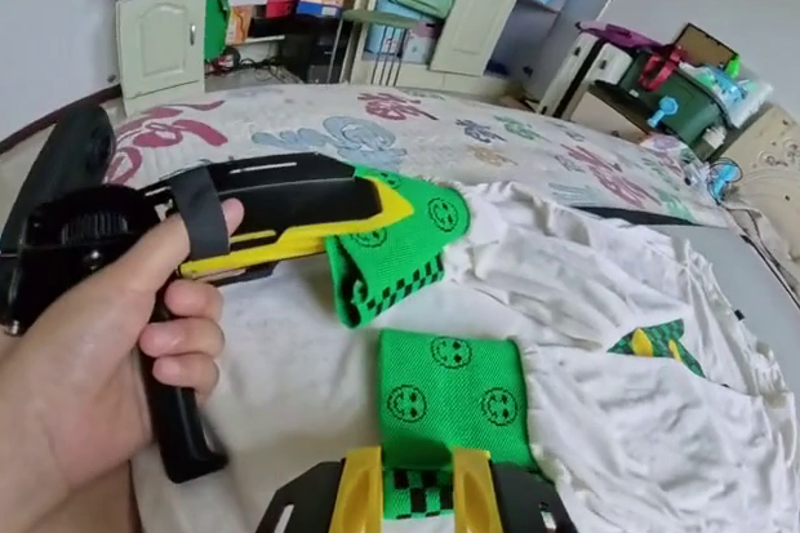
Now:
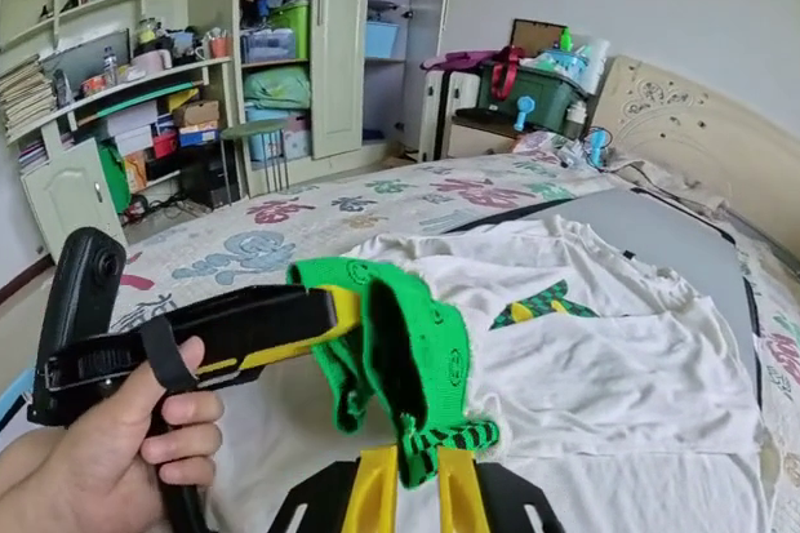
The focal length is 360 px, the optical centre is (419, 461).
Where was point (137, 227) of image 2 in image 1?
[221, 79]
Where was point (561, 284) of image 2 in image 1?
[679, 323]
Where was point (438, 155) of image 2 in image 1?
[559, 114]
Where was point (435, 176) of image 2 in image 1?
[567, 138]
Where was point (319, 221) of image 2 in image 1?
[439, 136]
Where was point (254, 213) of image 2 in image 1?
[366, 101]
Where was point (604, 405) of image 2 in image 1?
[693, 489]
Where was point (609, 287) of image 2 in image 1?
[718, 345]
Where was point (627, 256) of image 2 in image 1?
[738, 316]
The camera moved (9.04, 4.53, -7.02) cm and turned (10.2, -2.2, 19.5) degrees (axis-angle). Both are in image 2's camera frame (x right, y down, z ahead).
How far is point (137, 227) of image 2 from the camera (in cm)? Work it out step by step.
Match in image 1: (221, 79)
Lens distortion: too large to triangulate
Depth ≈ 193.9 cm
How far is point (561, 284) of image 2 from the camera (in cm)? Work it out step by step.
Match in image 1: (679, 323)
Lens distortion: too large to triangulate
Depth ≈ 52.6 cm
